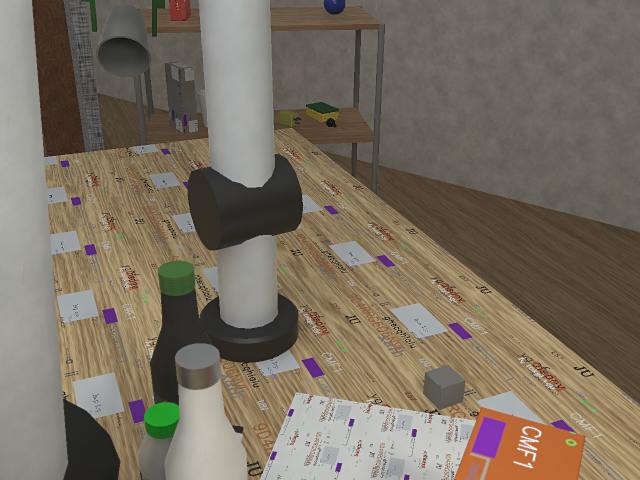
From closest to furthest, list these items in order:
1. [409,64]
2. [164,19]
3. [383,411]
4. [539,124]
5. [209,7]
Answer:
[209,7], [383,411], [164,19], [539,124], [409,64]

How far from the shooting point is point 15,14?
305 mm

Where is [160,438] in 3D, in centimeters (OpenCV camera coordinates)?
(-12.9, 16.1, 57.6)

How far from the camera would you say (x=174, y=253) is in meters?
1.113

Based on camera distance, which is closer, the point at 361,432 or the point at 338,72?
the point at 361,432

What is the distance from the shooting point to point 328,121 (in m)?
1.907

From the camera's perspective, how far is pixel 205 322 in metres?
0.876

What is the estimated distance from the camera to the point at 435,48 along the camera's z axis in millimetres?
2939

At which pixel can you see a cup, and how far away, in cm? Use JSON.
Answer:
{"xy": [121, 49], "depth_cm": 111.0}

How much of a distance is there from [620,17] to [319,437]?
7.385 feet

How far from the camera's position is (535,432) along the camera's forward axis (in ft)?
1.483

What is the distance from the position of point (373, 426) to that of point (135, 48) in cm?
70.2

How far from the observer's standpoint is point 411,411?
2.572ft

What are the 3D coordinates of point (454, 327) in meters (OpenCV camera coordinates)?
(0.177, 0.115, 0.935)

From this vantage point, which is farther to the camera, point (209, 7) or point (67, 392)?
point (67, 392)

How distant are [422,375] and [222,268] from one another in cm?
26.9

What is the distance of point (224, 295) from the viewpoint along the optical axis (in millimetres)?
856

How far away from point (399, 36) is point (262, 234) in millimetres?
2399
